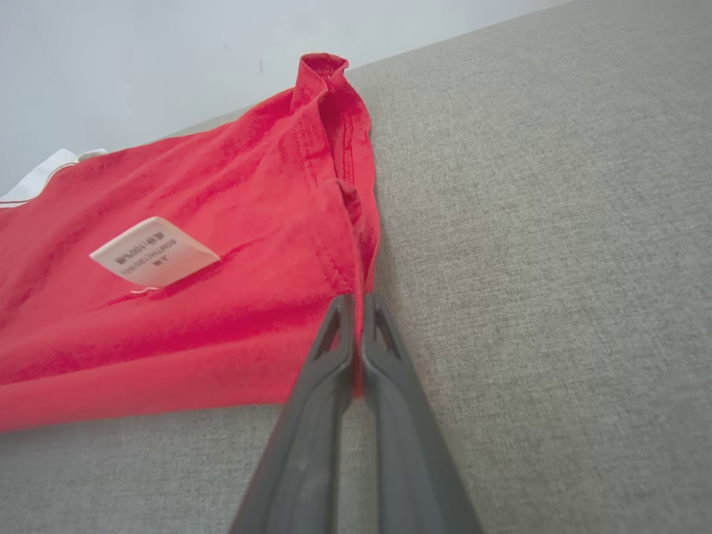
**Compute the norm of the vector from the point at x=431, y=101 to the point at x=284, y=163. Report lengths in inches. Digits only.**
4.2

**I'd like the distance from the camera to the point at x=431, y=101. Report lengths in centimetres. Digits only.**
24.1

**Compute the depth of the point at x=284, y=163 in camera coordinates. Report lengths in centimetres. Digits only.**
20.5

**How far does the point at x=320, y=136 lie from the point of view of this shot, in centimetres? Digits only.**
20.9

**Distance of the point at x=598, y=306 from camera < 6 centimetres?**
No

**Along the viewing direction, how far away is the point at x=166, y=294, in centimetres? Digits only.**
16.7

